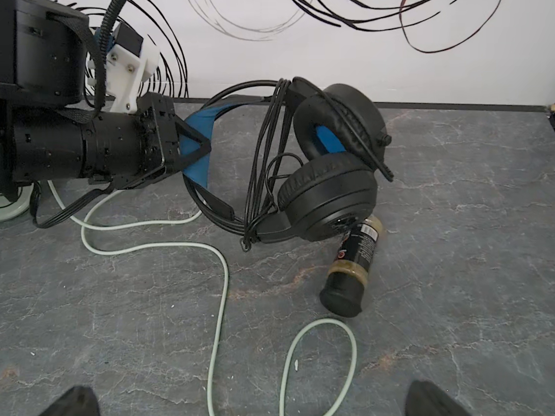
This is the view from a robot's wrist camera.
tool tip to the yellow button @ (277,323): No yellow button visible.
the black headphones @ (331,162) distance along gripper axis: 8.2 inches.
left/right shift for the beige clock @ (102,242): No beige clock in this image.
